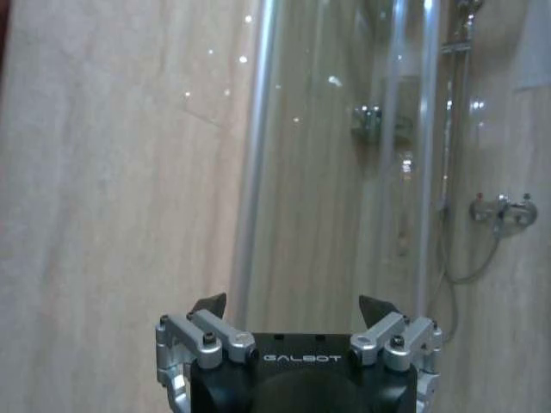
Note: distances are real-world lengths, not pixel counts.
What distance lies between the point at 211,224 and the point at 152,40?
0.33m

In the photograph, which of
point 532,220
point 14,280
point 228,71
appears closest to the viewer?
point 14,280

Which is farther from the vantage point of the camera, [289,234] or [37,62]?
[289,234]

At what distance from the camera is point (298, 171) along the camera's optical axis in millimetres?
781

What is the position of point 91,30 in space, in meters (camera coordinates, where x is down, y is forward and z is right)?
(-0.239, 0.497, -0.338)

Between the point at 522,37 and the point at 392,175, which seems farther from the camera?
the point at 522,37

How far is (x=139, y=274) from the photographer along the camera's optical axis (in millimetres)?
570

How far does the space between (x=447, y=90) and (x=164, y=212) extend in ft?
4.25

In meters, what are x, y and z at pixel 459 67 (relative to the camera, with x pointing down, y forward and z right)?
(-0.472, 1.244, 0.801)

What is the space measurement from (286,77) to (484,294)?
1049mm

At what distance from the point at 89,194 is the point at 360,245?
1.23m

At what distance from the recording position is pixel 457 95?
49.87 inches

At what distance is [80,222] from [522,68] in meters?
1.54

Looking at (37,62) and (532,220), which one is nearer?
(37,62)

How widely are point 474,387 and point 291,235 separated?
3.249ft

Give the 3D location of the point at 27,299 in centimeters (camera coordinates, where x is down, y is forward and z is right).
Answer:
(11.1, 44.5, -40.6)

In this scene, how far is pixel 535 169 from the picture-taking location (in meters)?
1.08

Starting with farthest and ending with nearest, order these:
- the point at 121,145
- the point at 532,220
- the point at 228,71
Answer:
the point at 532,220 → the point at 228,71 → the point at 121,145

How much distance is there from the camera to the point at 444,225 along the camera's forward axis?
1.26 metres

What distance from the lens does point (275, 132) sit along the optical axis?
2.615 feet

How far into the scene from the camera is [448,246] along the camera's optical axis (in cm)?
125.2

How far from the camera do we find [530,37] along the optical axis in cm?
111.4

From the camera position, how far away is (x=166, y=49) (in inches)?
23.48
